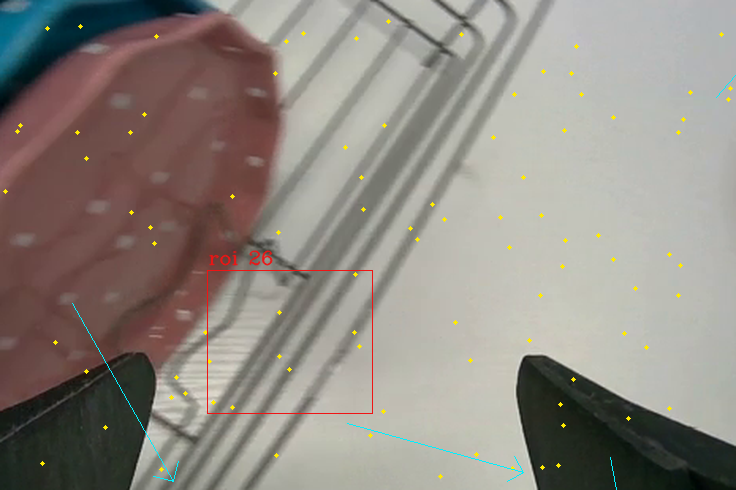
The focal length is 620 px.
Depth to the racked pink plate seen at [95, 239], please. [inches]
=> Around 8.6 inches.
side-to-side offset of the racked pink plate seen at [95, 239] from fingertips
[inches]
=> 3.4 inches left, approximately.
